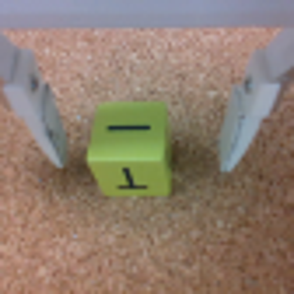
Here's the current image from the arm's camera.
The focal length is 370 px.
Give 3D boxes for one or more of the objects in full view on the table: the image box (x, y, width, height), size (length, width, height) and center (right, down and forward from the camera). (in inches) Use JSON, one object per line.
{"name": "green cube", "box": [88, 102, 84, 94], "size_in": [1.4, 1.3, 1.5], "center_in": [-0.2, 0.1, 7.2]}

